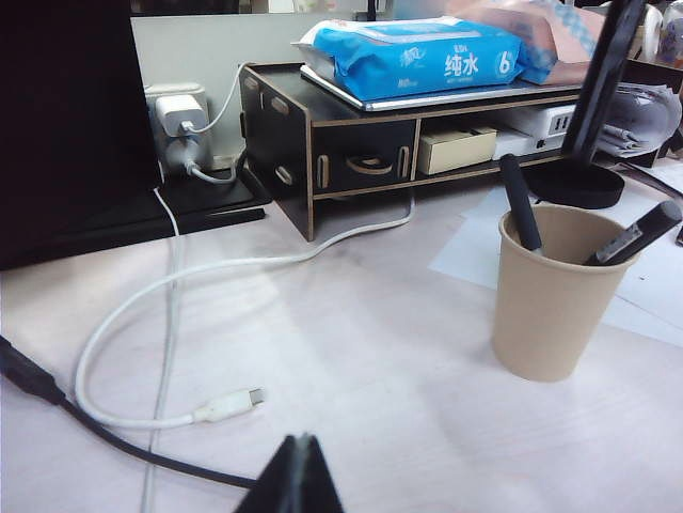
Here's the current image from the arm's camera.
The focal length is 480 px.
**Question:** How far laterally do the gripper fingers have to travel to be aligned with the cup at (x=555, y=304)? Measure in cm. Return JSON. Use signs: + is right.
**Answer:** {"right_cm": 12.1}

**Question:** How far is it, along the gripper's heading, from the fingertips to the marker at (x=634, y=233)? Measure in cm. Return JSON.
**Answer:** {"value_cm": 15.5}

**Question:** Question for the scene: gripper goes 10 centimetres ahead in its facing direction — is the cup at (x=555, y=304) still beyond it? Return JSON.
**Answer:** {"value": true}

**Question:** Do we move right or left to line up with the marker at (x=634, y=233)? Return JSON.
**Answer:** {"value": "right"}

